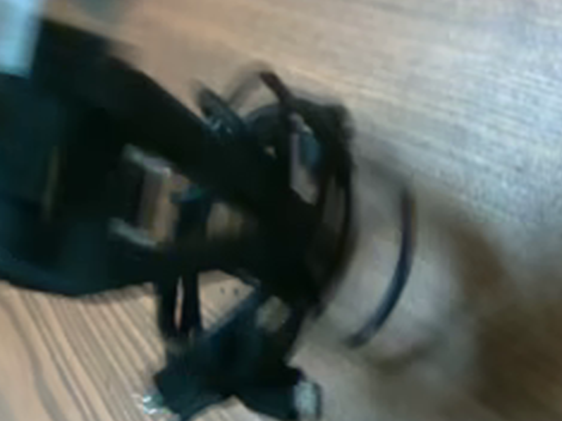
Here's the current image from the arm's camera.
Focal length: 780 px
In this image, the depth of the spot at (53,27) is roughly 194 mm.
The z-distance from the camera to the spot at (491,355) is 274 mm.
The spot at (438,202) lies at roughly 316 mm from the camera.
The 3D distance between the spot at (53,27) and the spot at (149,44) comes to 361 mm.
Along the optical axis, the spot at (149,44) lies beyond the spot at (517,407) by 287 mm.
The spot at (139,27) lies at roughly 565 mm from the camera.
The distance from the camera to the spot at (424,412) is 285 mm.
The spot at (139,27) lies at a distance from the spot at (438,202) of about 324 mm.
